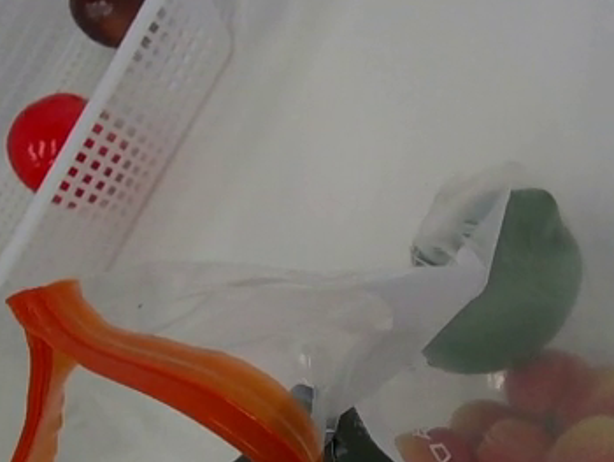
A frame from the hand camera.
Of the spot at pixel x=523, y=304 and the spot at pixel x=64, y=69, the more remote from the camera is the spot at pixel x=64, y=69.
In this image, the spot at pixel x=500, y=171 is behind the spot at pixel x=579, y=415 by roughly 7.2 cm.
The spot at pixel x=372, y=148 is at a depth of 44.1 cm.
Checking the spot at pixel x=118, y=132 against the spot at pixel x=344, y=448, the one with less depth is the spot at pixel x=344, y=448.
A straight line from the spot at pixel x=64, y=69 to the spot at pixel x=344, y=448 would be 60.9 cm long.
